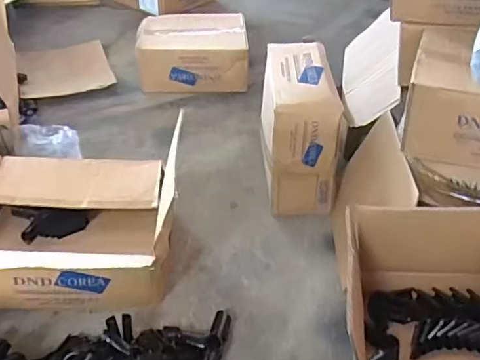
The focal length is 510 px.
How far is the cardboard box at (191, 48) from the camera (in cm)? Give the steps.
Edges: (135, 52), (248, 52)
True size ≈ 36.3 cm
Size in pixels = 248 - 135 = 113 px
Depth = focal length × true size / size in pixels = 510 × 36.3 / 113 = 163.8 cm
